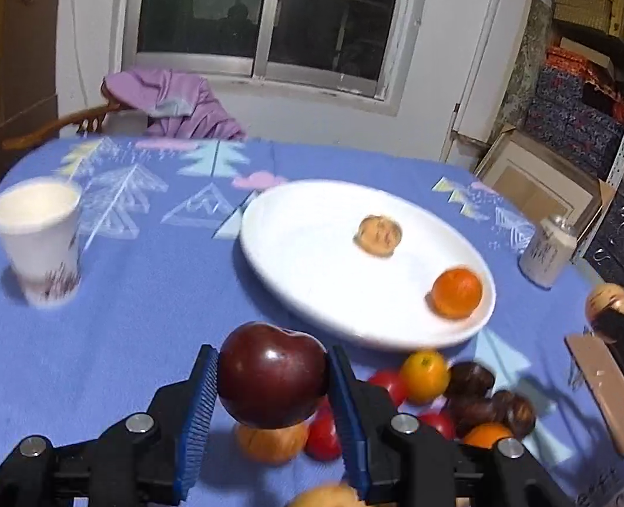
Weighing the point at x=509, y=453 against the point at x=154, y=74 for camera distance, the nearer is the point at x=509, y=453.
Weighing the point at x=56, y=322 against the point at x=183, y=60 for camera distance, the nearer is the point at x=56, y=322.
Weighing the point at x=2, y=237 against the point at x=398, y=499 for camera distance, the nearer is the point at x=398, y=499.
